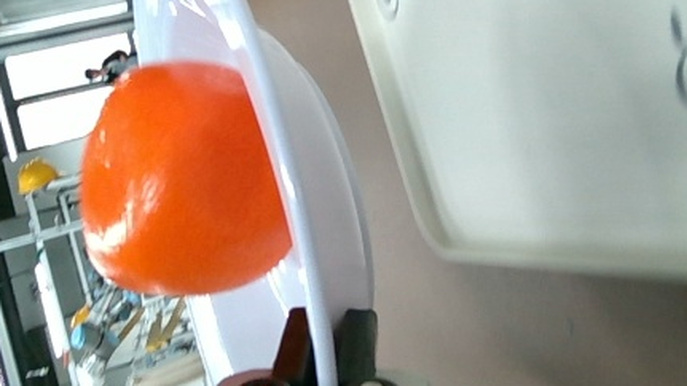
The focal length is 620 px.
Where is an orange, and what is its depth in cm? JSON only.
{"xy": [184, 212], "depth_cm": 17.8}
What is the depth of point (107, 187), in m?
0.186
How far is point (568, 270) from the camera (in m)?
0.290
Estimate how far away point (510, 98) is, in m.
0.292
